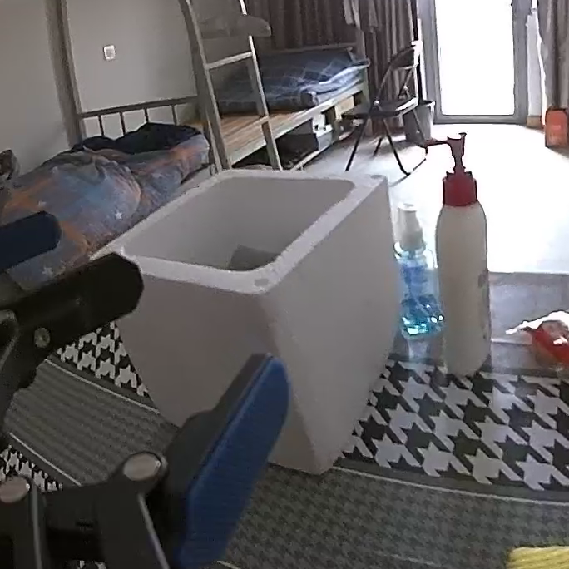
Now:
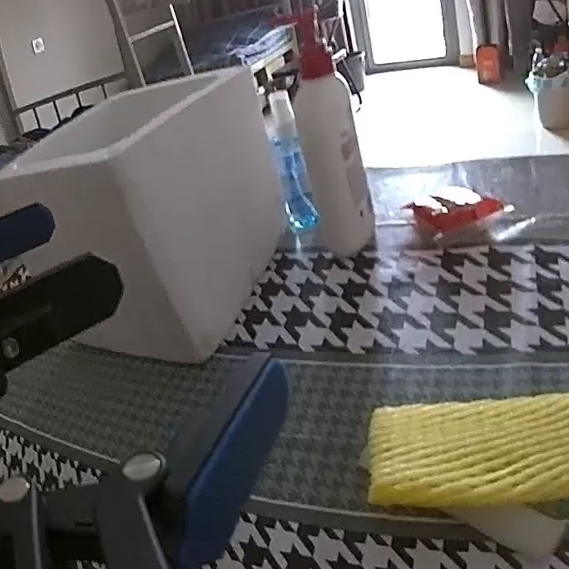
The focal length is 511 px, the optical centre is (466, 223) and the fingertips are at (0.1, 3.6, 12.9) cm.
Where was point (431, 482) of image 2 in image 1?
out of view
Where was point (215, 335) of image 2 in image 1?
[335, 449]
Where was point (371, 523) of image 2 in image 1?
out of view
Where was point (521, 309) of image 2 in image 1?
out of view
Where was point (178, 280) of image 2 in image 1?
[312, 403]
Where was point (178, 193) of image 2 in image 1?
[320, 316]
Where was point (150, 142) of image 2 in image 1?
[298, 274]
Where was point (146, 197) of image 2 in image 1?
[291, 327]
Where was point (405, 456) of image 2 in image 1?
out of view
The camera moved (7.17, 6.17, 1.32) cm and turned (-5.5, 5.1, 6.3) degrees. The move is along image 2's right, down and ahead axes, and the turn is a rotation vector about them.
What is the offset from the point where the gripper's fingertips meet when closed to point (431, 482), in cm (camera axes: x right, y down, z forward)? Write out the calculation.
In image 1: out of view, so can't triangulate
Estimated depth ≈ 20.1 cm
Right of the camera ≈ -1.5 cm
Down from the camera ≈ 11.2 cm
Offset = (right, down, depth) - fingertips = (-1.5, 11.2, 20.1) - (0.1, 3.6, 12.9) = (-1.6, 7.6, 7.2) cm
If I closed now, would that point be between the fingertips? no
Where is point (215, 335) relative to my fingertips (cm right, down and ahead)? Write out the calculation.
In image 1: (335, 449)
Lens distortion: too large to triangulate
Estimated depth ≈ 32.5 cm
Right of the camera ≈ -17.9 cm
Down from the camera ≈ 8.0 cm
Offset = (right, down, depth) - fingertips = (-17.9, 8.0, 32.5) - (0.1, 3.6, 12.9) = (-18.0, 4.4, 19.6) cm
If I closed now, would that point be between the fingertips? no
